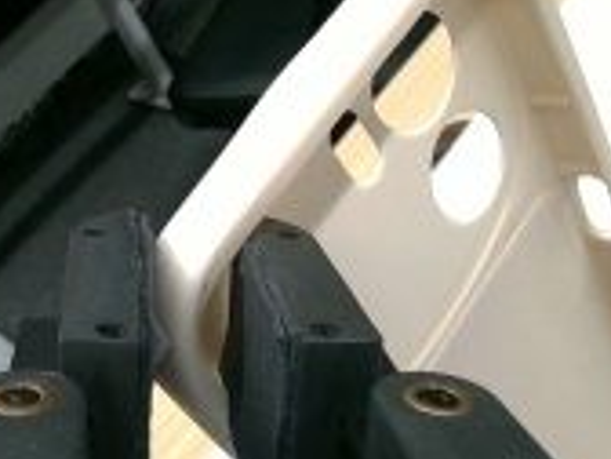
- front-most of the spot at pixel 274,20, the spot at pixel 110,315: spot at pixel 110,315
- camera range to the spot at pixel 245,224 (cm): 10.7
- depth to the spot at pixel 420,63 (cm): 61.9
- the spot at pixel 241,384 range from camera (cm): 9.8
- the spot at pixel 49,173 distance from viewpoint (cm): 193.1
